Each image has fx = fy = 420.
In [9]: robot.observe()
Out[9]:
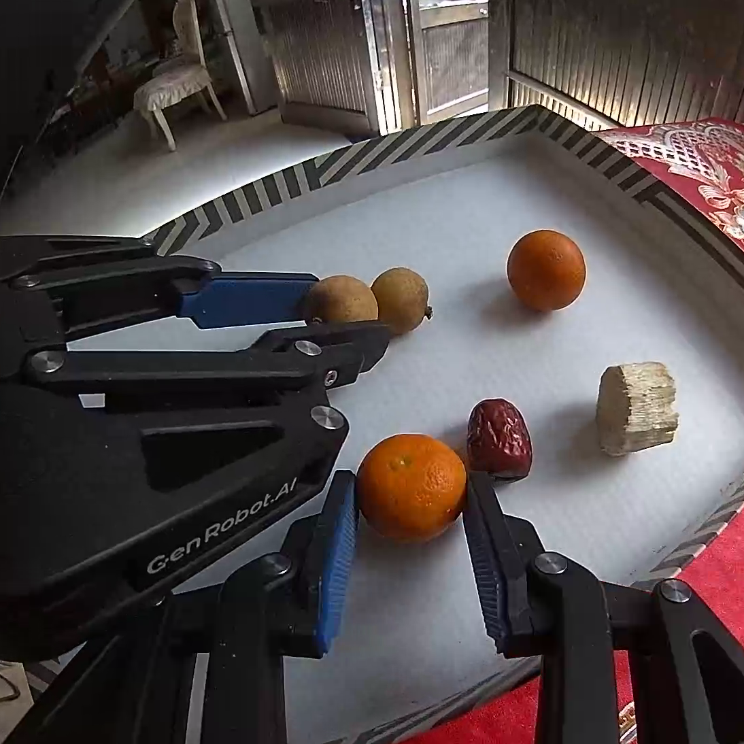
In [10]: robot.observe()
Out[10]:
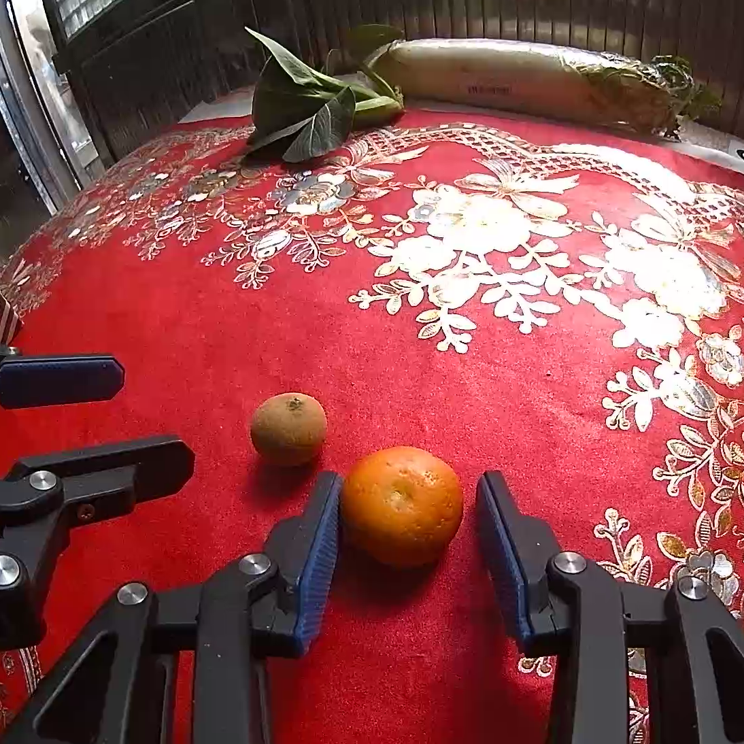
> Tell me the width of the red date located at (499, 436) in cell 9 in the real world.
0.8 inches
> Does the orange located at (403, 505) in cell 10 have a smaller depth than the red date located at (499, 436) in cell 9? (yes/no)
yes
